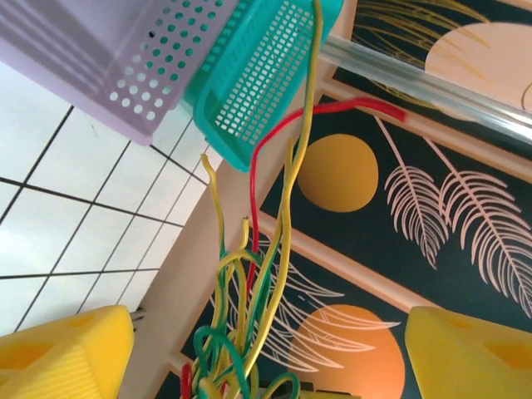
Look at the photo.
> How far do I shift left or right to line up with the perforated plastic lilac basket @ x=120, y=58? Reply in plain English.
The arm's lateral step to align the jaws with the perforated plastic lilac basket @ x=120, y=58 is 0.147 m to the left.
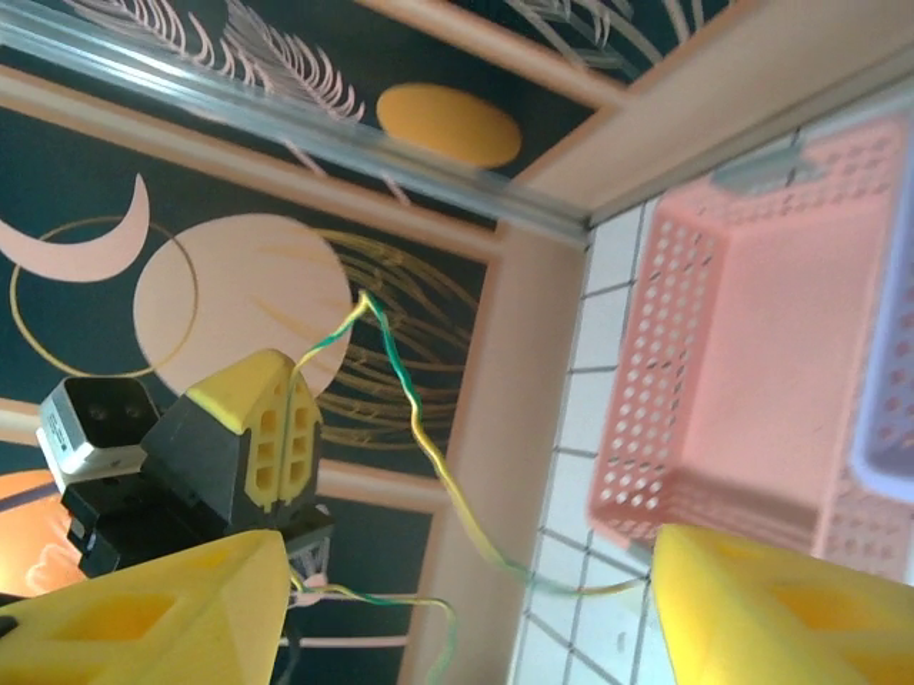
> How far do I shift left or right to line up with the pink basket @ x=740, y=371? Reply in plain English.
The arm's lateral step to align the jaws with the pink basket @ x=740, y=371 is 0.230 m to the right.
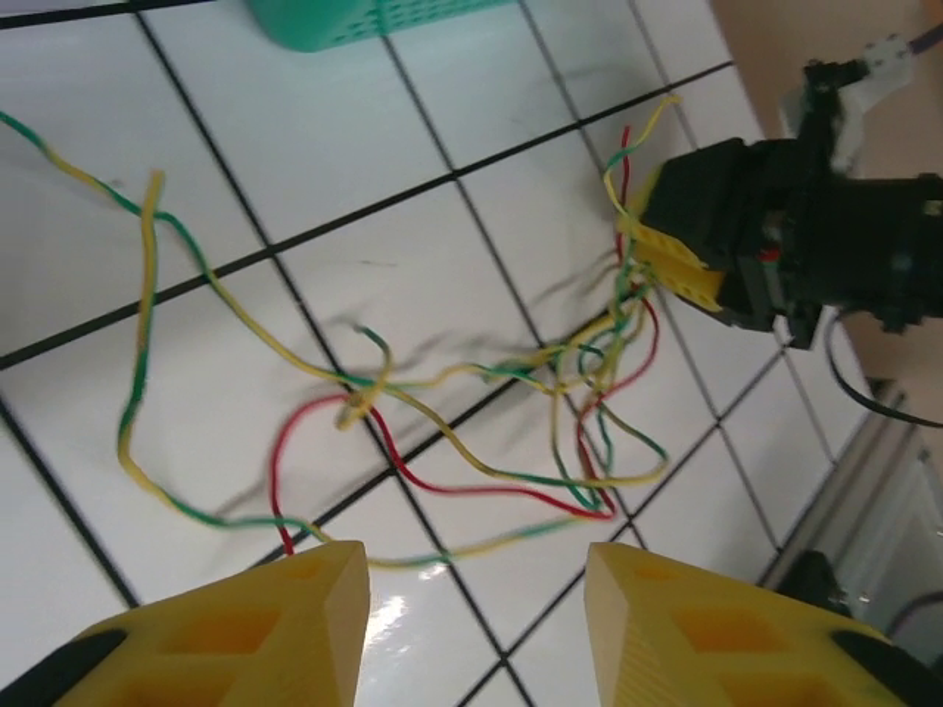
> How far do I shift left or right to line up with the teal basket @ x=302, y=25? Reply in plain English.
The arm's lateral step to align the jaws with the teal basket @ x=302, y=25 is 0.066 m to the left.
